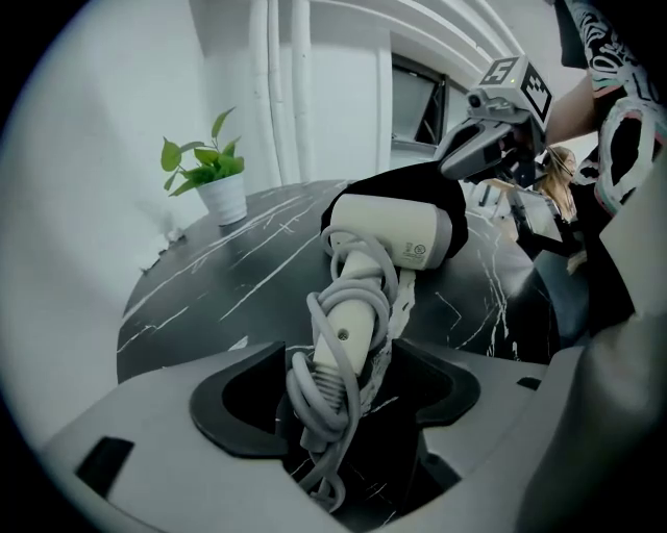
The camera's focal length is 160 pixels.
Query: What's the spatial distance between the handle near [349, 334] and point [376, 395]?
Result: 2 in
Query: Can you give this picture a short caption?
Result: Gripper reaching for a cord-wrapped appliance
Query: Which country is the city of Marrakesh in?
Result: Marrakesh is in Morocco.
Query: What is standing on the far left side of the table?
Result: A potted green plant
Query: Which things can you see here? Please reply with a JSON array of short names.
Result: ["potted plant", "dark marbled table", "cord-wrapped appliance", "gray cord", "gripper jaws", "handheld device with square markers", "white pipes", "window", "person with long hair"]
